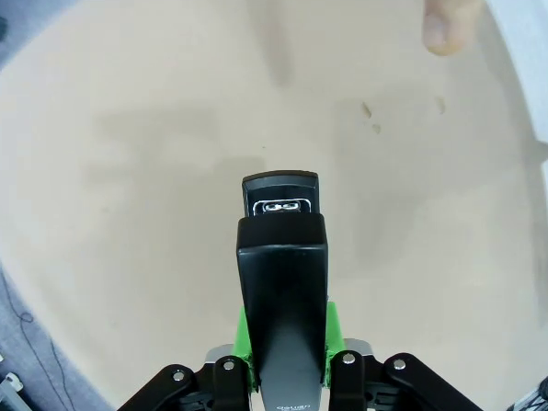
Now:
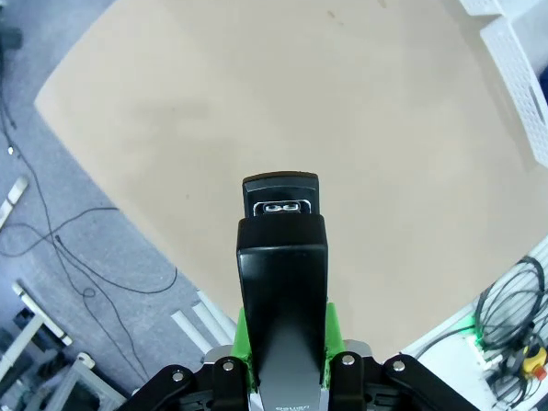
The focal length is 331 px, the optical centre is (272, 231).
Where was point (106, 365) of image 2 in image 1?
[34, 391]
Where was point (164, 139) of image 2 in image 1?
[92, 247]
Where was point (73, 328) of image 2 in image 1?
[5, 347]
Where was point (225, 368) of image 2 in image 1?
on the gripper
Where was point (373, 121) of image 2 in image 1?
[388, 277]
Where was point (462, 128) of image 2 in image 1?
[490, 289]
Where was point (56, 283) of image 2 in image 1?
out of view
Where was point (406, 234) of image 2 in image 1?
hidden
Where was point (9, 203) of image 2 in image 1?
out of view
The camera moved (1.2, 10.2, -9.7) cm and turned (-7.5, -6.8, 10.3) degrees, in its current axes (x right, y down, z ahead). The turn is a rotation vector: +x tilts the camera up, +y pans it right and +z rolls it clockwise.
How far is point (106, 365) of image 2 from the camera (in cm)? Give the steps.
In image 1: (34, 391)
Lens distortion: too large to triangulate
Depth by eye ≈ 169.3 cm
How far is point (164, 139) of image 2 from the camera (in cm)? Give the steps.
In image 1: (92, 247)
Lens distortion: too large to triangulate
Depth by eye ≈ 33.2 cm
